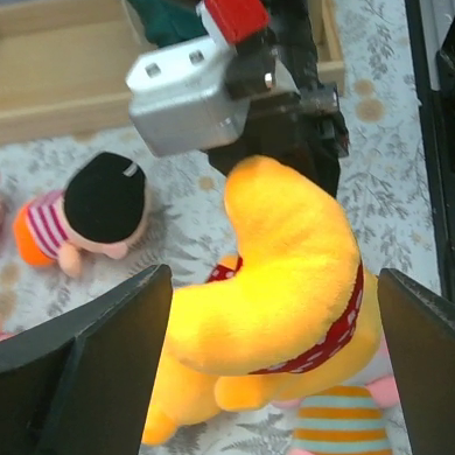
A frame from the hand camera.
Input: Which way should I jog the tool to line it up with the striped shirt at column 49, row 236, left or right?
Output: Left.
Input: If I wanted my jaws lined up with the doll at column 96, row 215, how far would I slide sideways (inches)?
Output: For the doll at column 96, row 215: 7.9 in to the left.
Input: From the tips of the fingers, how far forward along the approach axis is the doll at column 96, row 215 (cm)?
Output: Approximately 24.4 cm.
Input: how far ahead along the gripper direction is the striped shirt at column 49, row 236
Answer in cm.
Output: Still 23.2 cm.
